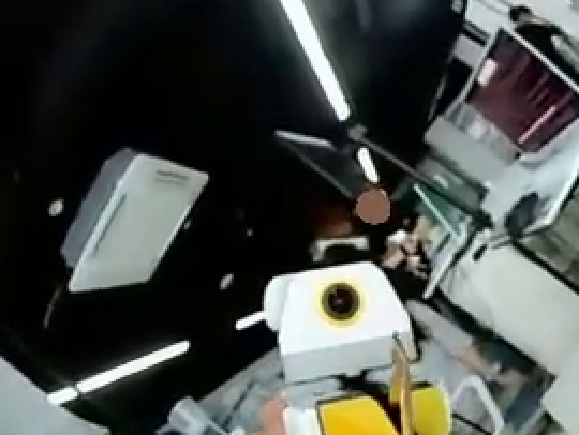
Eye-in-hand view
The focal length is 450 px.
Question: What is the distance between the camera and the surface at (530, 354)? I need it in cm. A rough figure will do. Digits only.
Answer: 168

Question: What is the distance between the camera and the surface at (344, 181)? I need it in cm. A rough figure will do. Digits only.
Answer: 146

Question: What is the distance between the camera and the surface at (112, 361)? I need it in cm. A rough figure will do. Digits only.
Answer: 414

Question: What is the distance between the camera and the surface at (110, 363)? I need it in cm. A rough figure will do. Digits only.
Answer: 414

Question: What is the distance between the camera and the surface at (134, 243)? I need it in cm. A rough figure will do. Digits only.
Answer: 299

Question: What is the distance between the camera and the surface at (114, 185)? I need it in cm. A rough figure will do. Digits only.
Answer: 254

